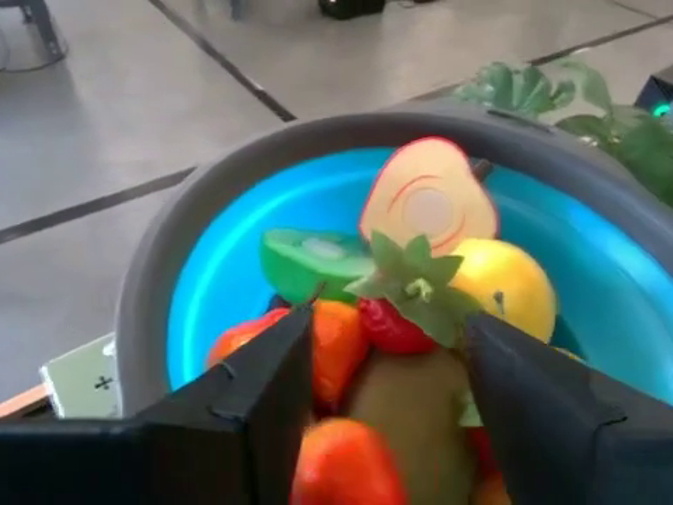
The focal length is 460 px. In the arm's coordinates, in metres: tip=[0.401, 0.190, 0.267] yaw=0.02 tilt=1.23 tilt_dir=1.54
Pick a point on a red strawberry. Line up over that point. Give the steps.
Red strawberry: pixel (386, 323)
Going straight down, the gripper lands at: (361, 425)
Error right in the image ≈ 0.005 m
Error up in the image ≈ 0.025 m
Image right, in the arm's axes = (cos(yaw), sin(yaw)) = (cos(0.02), sin(0.02)) = (1.000, 0.020)
Image up, in the arm's axes = (-sin(yaw), cos(yaw)) = (-0.020, 1.000)
Move = error right * image right + error up * image up = 0.005 * (1.000, 0.020) + 0.025 * (-0.020, 1.000) = (0.005, 0.025) m
New position = tip + move = (0.401, 0.190) + (0.005, 0.025) = (0.406, 0.215) m
Distance to move = sqrt(0.005^2 + 0.025^2) = 0.025 m
Lined up before moving (within 0.02 m)? 0.025 >= 0.02, so no
